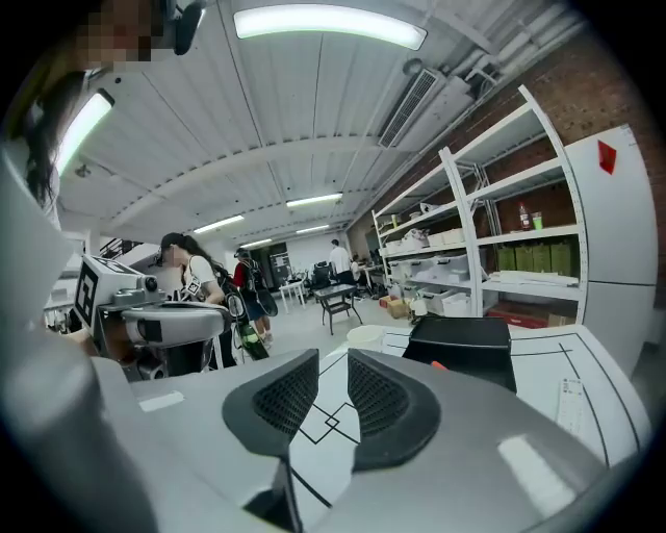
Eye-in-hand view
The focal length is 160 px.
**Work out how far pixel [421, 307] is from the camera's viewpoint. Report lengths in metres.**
1.855 m

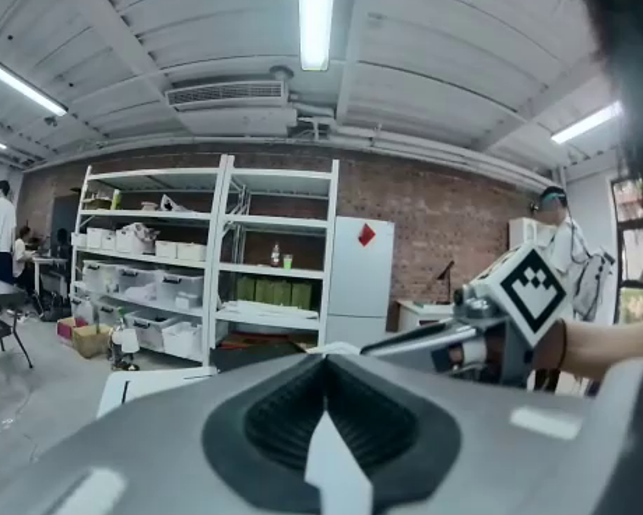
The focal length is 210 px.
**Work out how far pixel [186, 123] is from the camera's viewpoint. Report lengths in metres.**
1.966 m

